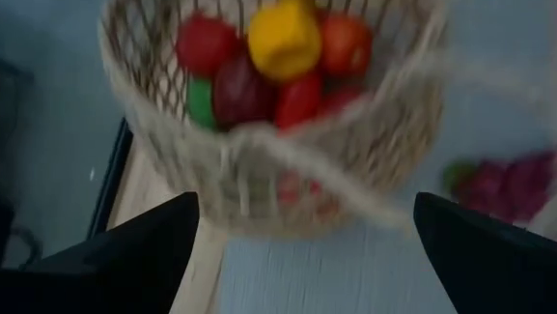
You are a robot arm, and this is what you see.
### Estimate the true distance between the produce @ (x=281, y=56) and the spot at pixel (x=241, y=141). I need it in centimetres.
14.6 cm.

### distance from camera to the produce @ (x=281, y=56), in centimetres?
31.9 cm.

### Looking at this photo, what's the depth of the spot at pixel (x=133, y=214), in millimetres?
524 mm.

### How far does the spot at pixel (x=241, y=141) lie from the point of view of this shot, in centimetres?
20.9 cm.

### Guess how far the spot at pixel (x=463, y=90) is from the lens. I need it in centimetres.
35.9 cm.

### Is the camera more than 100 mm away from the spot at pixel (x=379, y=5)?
Yes.

